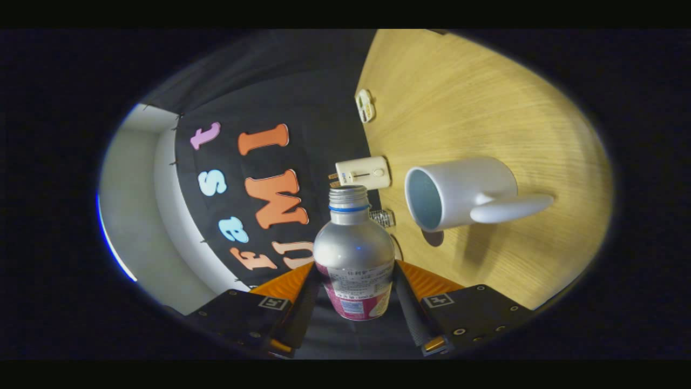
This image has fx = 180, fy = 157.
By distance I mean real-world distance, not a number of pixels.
As the crow flies, the spot at <365, 278> to the spot at <334, 202> is 6.3 cm.
In terms of distance to the camera, between the spot at <435, 311> and the spot at <365, 278> the larger belongs to the spot at <365, 278>.
The spot at <458, 314> lies at roughly 5.1 cm from the camera.
Checking the spot at <368, 288> against the spot at <262, 298>, the farther from the camera turns out to be the spot at <368, 288>.
Along the camera's viewing axis, the spot at <342, 277> is 11.0 cm out.
Along the camera's viewing axis, the spot at <334, 202> is 11.6 cm out.
The real-world distance between the spot at <342, 277> and the spot at <435, 311> is approximately 6.9 cm.
